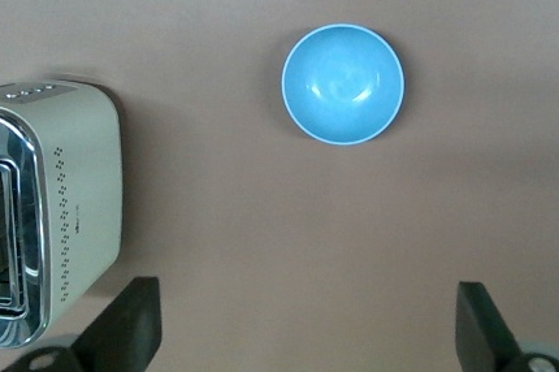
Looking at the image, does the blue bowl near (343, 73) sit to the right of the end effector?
yes
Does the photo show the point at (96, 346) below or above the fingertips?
below
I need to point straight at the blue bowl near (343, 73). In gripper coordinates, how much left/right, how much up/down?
1 cm to the right / 8 cm up
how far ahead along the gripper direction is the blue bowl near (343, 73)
44 cm
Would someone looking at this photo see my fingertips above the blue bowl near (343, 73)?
no
